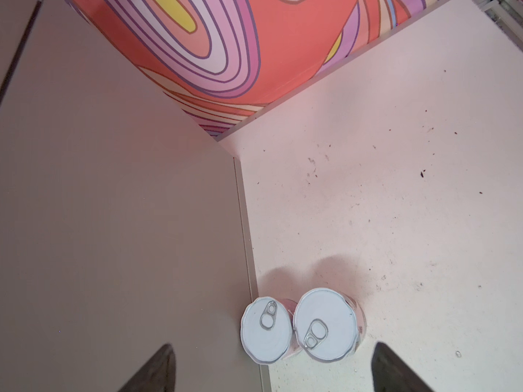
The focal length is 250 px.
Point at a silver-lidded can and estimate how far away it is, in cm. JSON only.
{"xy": [328, 317], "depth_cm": 28.2}
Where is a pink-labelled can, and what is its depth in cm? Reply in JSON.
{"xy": [267, 337], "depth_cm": 30.7}
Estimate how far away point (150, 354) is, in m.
0.213
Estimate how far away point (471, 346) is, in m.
0.262
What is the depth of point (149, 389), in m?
0.074
